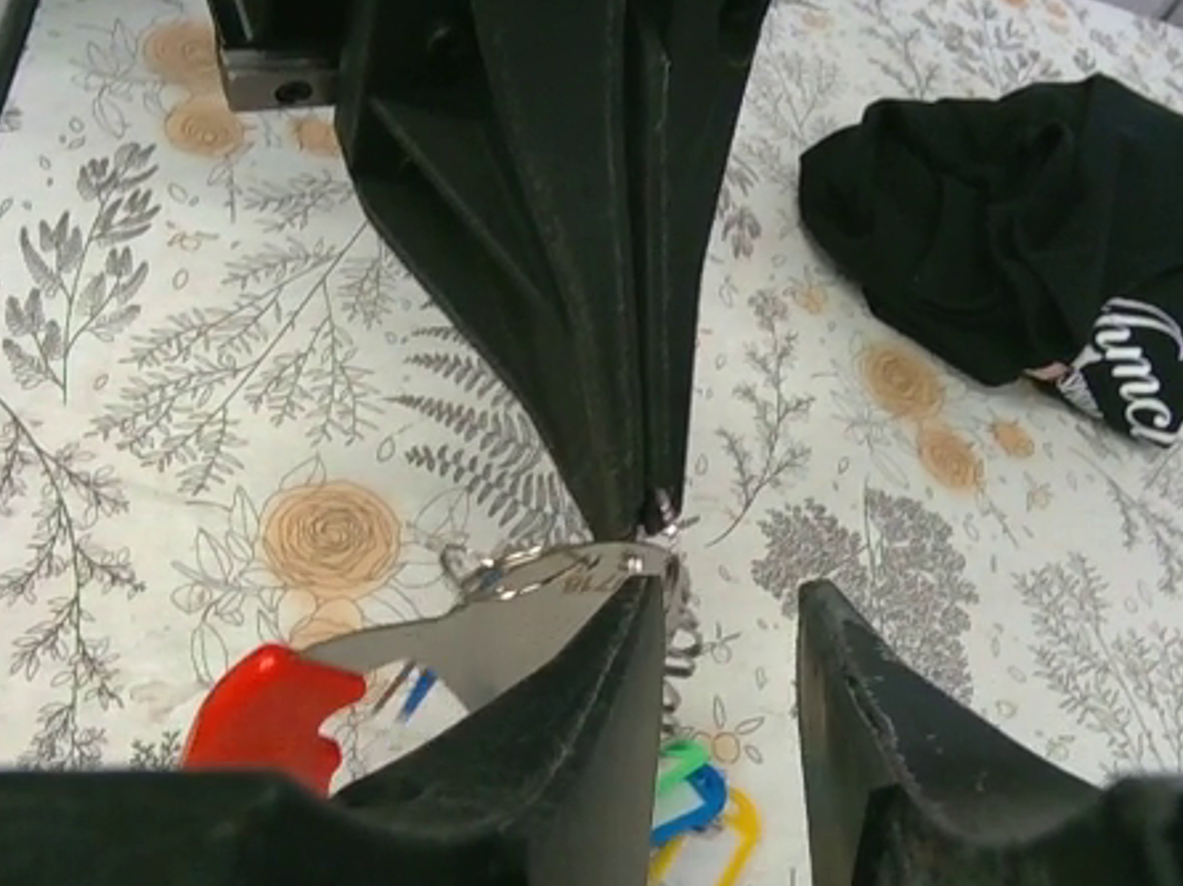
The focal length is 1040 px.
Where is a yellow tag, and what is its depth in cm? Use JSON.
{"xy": [698, 868], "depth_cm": 29.4}
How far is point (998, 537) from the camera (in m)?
0.409
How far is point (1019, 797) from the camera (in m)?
0.075
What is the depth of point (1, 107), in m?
0.349
